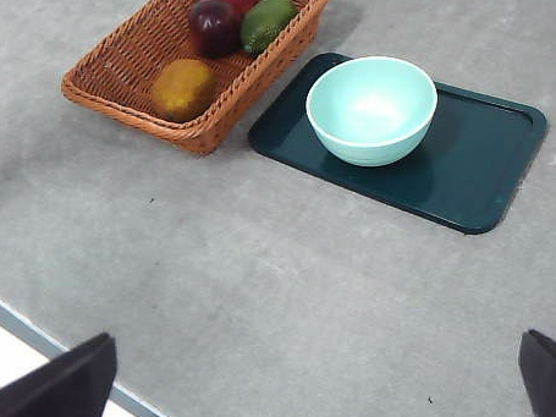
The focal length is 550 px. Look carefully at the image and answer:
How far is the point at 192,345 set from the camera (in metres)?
0.451

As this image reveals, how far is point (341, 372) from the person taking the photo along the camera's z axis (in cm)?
41.3

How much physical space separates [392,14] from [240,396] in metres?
0.489

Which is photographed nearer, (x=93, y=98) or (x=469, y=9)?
(x=93, y=98)

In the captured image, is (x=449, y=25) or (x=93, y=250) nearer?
(x=93, y=250)

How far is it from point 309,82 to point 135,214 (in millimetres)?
239

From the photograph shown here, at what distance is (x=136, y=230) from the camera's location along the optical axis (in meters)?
0.536

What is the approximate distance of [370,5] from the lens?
2.270 ft

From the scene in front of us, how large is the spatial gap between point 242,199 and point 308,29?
0.226m

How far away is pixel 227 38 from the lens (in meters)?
0.630

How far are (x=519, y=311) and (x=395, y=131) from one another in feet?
0.697

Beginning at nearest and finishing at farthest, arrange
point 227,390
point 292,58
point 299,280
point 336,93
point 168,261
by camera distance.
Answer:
point 227,390
point 299,280
point 168,261
point 336,93
point 292,58

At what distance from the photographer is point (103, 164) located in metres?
0.600

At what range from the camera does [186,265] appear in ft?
1.640

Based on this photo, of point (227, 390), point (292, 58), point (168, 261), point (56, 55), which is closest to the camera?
point (227, 390)

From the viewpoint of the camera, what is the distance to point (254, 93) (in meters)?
0.593

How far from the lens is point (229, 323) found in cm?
45.7

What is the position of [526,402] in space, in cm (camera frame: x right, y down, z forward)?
(17.3, 13.6, 37.4)

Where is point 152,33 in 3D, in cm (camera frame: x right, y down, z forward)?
(-14.6, -20.4, 66.0)

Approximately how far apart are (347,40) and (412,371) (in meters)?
0.410

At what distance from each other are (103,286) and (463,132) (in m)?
0.368

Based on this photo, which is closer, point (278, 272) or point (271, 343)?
point (271, 343)

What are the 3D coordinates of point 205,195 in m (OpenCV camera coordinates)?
(-0.071, -0.013, 0.548)
